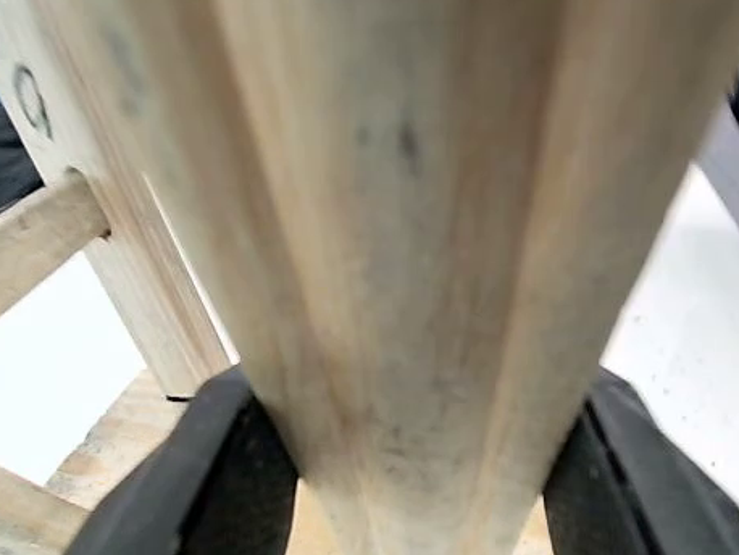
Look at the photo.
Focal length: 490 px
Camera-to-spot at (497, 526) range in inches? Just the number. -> 3.3
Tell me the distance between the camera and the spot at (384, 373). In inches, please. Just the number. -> 2.4
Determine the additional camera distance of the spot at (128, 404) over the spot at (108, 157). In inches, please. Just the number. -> 3.5
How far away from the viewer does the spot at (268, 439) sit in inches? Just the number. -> 2.8
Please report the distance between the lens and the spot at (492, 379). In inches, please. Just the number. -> 2.4
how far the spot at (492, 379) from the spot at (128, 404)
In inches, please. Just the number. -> 9.9
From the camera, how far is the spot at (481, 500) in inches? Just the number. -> 3.1
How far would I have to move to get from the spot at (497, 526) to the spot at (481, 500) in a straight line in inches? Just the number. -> 0.4
